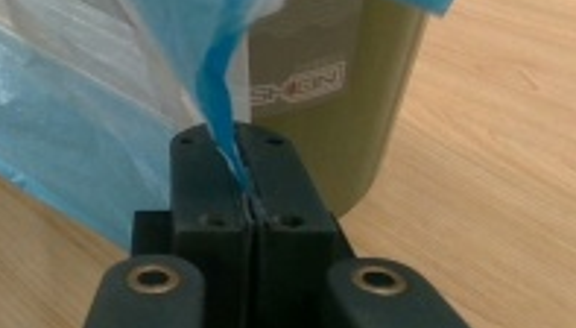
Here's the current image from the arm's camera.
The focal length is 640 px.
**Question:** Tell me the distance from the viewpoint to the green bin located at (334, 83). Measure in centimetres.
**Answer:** 21.1

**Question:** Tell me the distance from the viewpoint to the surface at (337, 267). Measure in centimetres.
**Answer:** 7.6

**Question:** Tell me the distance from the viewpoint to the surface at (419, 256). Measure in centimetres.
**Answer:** 26.0

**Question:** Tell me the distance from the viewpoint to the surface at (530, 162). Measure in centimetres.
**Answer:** 30.7

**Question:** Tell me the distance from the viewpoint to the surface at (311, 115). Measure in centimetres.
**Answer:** 21.7

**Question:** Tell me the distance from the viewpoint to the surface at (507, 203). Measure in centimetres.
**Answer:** 28.6

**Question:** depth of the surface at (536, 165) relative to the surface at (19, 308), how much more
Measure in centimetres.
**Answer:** 8.0

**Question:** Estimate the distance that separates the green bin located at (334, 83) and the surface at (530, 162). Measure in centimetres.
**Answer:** 13.5

